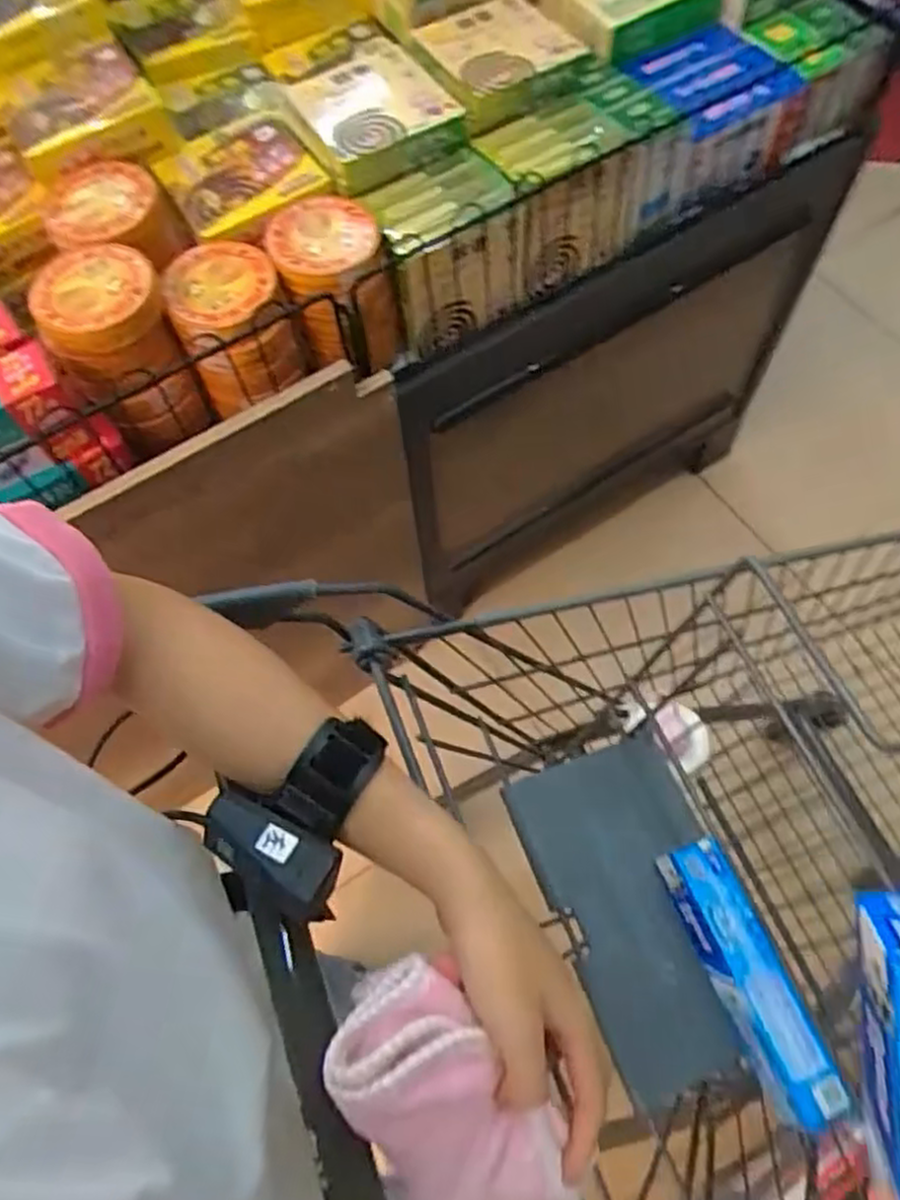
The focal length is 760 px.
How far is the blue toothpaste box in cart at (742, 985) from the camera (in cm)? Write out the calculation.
Edge pixels: (684, 846), (825, 1130)
Physical size ≈ 24.6 cm
Size in pixels = √((825 − 684)² + (1130 − 846)²) = 317 px
Depth = focal length × physical size / size in pixels = 760 × 24.6 / 317 = 59.0 cm
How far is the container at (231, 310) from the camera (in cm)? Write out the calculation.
Edge pixels: (198, 245), (272, 395)
Physical size ≈ 16.5 cm
Size in pixels = √((272 − 198)² + (395 − 245)²) = 167 px
Depth = focal length × physical size / size in pixels = 760 × 16.5 / 167 = 75.1 cm
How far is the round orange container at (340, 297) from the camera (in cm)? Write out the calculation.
Edge pixels: (304, 199), (383, 370)
Physical size ≈ 19.6 cm
Size in pixels = √((383 − 304)² + (370 − 199)²) = 188 px
Depth = focal length × physical size / size in pixels = 760 × 19.6 / 188 = 79.2 cm
